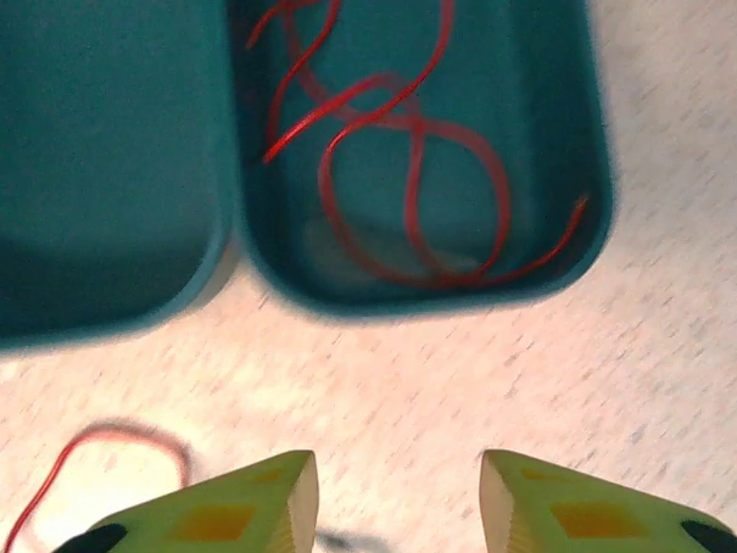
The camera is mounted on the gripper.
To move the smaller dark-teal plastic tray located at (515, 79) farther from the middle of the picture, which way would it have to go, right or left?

right

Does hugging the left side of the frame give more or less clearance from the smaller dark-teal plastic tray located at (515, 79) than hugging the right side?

more

